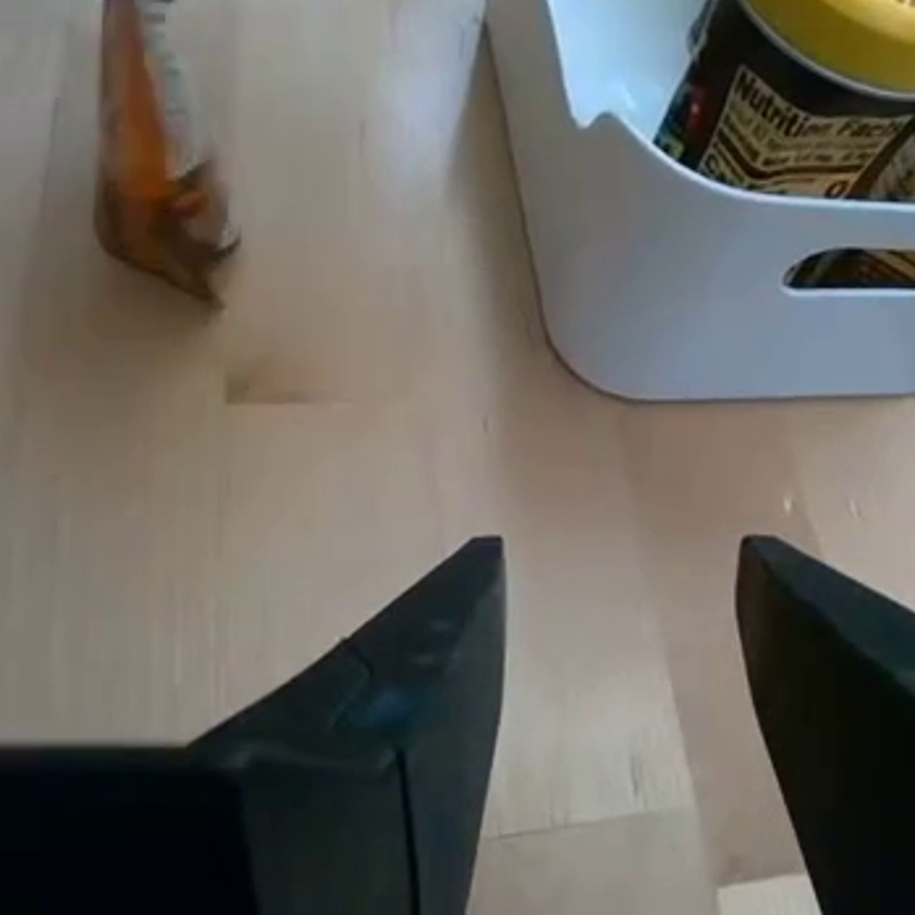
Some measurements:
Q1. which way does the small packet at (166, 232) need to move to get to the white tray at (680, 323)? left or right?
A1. right

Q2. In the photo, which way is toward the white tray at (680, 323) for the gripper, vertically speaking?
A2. up

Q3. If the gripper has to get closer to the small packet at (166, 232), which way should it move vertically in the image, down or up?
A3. up

